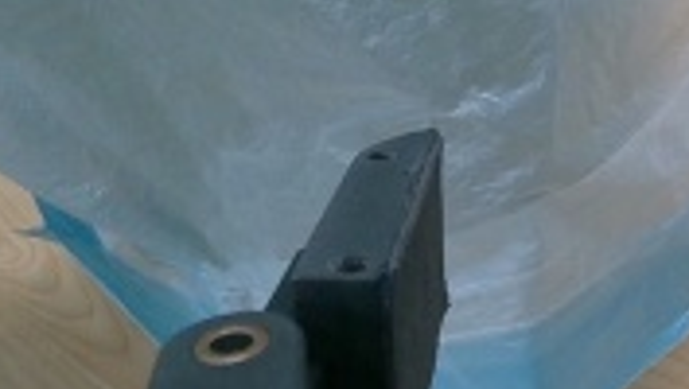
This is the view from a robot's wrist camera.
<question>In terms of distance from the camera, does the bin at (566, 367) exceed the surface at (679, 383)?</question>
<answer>No.</answer>
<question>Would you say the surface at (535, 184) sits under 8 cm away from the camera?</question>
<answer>No.</answer>
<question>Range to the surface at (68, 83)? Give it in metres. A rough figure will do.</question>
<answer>Approx. 0.20 m.</answer>
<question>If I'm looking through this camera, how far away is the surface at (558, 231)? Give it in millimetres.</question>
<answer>Approx. 153 mm.</answer>
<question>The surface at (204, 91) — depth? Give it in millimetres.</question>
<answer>Approx. 187 mm.</answer>
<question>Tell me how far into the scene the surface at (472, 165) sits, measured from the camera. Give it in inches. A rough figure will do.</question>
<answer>Approx. 6 in.</answer>
